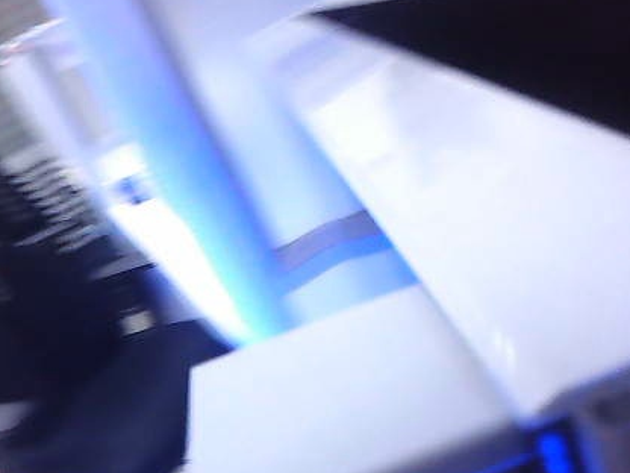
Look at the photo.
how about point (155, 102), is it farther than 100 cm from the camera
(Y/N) N
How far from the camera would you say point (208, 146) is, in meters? Its depth is about 0.540 m.
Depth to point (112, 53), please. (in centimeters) That's 49.4 cm.
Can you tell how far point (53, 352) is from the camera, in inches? That's 45.3 in.
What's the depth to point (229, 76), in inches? 21.5 in from the camera.
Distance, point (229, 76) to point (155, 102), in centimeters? That's roughly 6.6 cm.
